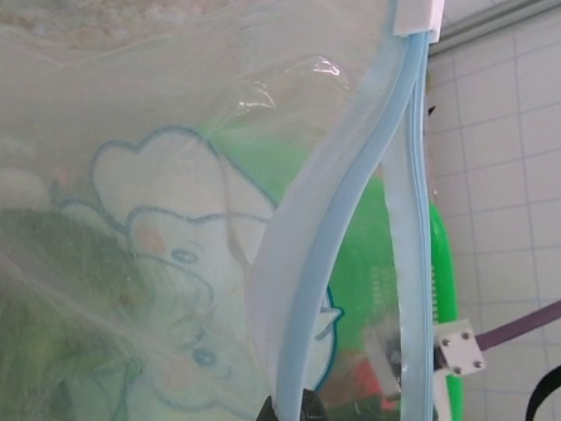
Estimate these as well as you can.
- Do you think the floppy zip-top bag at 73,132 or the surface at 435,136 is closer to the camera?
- The floppy zip-top bag at 73,132
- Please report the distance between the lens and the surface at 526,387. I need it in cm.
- Approximately 70.3 centimeters
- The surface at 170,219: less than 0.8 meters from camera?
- Yes
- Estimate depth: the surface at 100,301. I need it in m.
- Approximately 0.308 meters
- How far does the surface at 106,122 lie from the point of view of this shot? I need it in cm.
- Approximately 35.8 centimeters
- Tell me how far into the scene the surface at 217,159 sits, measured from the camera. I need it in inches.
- Approximately 14.6 inches
